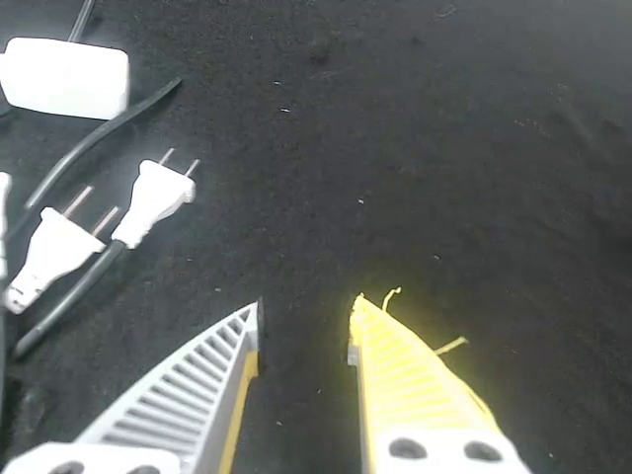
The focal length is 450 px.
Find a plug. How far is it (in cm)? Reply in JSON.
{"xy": [60, 247], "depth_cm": 17.6}
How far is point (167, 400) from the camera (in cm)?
8.5
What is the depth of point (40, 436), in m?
0.153
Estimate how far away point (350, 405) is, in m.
0.177
